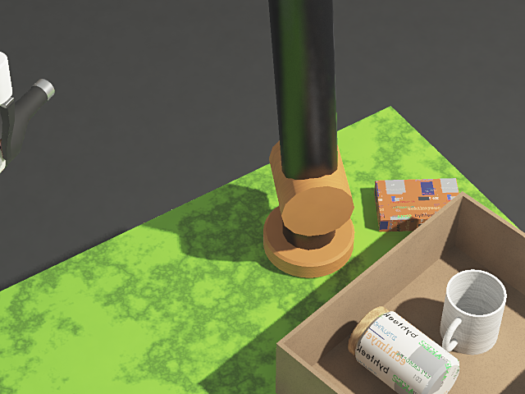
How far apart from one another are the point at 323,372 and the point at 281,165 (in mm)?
307

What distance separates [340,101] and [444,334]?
4.941 ft

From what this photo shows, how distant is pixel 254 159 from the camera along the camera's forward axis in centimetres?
319.8

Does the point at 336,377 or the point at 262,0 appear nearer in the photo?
the point at 336,377

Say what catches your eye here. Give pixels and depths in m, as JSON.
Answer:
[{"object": "jar", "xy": [402, 355], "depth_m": 1.793}]

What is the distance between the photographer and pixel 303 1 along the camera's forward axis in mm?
1623

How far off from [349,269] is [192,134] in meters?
1.32

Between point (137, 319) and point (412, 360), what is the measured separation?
0.43 meters

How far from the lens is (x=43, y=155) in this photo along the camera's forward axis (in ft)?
10.52

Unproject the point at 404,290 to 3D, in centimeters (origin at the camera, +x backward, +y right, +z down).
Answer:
(-197.5, 21.7, 14.4)

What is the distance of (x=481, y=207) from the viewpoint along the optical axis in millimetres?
1933

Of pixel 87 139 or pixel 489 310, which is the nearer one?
pixel 489 310

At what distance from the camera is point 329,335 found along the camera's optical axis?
186.6 centimetres

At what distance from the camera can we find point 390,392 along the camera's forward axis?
1.85m

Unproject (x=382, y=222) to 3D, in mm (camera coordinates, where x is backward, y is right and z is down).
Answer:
(-2040, 190, 39)

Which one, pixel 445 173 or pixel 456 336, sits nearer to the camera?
pixel 456 336

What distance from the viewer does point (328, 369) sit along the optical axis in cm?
187.7

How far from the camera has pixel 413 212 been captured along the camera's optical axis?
204.7cm
